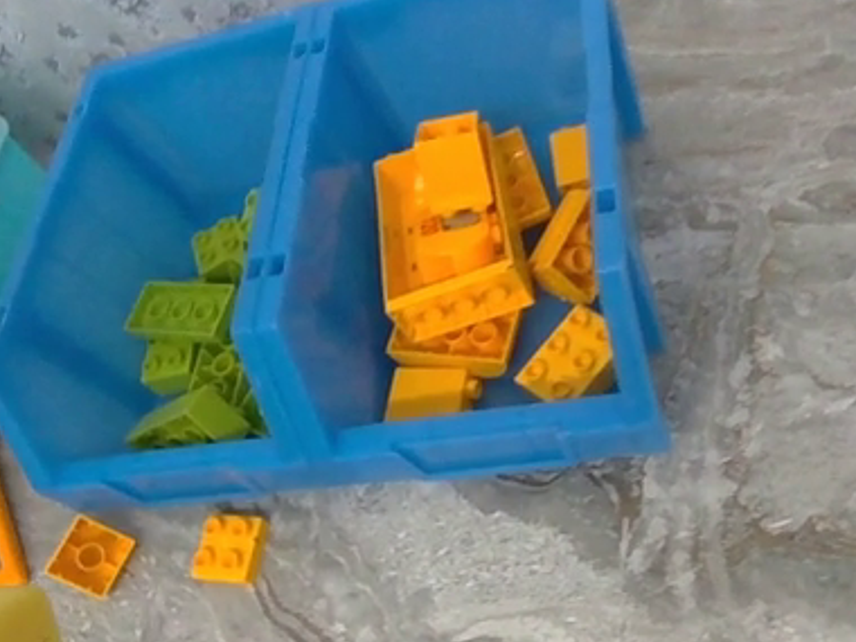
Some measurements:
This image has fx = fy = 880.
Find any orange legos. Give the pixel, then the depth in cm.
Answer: 456,253, 41.8 cm
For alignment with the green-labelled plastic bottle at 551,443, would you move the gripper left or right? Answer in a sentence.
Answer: I can't find the green-labelled plastic bottle in this picture.
